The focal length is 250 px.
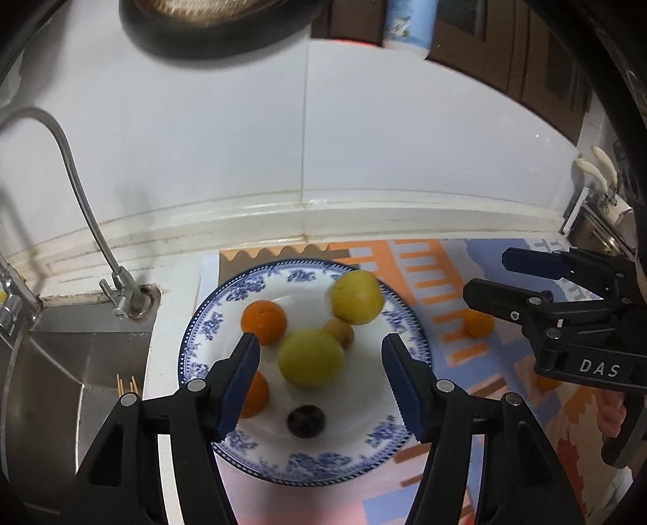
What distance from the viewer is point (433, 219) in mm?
340

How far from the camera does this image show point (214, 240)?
29.3 cm

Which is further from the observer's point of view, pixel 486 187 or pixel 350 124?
pixel 486 187

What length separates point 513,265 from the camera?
14.6 centimetres

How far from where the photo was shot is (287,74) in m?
0.186

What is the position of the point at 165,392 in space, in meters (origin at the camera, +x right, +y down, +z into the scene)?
(-0.134, 0.102, 0.167)

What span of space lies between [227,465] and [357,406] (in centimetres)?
11.1

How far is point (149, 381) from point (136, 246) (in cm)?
19.1

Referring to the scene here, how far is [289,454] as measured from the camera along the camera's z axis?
0.454ft

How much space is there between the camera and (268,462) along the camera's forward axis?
131 millimetres

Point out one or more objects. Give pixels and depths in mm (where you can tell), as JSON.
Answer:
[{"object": "sink", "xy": [61, 364]}, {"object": "glossy glazed plate", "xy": [202, 323], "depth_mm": 207}, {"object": "pears", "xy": [310, 358], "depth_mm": 162}, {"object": "wall tiles", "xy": [404, 133], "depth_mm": 254}]

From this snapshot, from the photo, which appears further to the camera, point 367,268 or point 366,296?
point 367,268

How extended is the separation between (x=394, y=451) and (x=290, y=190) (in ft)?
0.935

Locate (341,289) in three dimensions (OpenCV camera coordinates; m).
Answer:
(0.017, 0.013, 0.207)

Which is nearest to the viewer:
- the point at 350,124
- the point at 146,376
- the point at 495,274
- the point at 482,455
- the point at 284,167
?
the point at 482,455

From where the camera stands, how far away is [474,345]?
0.708ft

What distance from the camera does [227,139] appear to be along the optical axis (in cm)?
22.4

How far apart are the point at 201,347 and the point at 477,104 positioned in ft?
1.409
